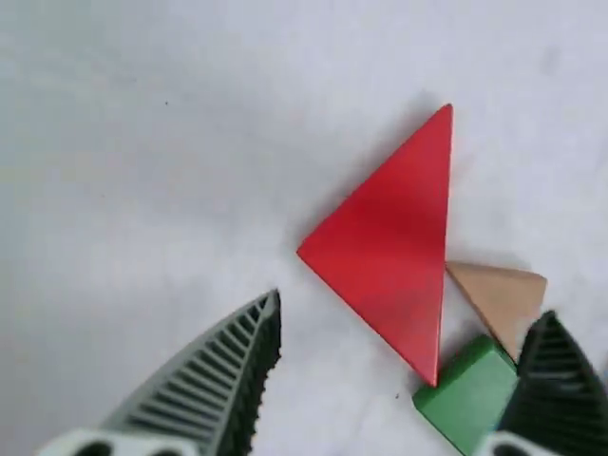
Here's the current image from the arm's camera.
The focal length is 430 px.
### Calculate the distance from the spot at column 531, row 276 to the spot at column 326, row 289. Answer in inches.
3.0 inches

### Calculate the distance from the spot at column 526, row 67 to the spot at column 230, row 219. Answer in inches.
4.6 inches

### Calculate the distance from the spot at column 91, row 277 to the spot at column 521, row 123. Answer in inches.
6.5 inches

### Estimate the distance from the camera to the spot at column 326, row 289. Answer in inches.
6.4 inches

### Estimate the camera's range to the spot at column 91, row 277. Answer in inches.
6.2 inches

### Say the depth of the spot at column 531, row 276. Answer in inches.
6.3 inches

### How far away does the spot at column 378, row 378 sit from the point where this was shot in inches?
6.7 inches

